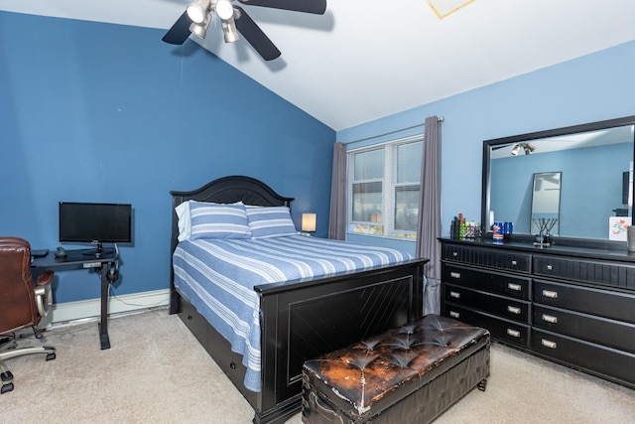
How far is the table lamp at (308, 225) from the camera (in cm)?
441.0
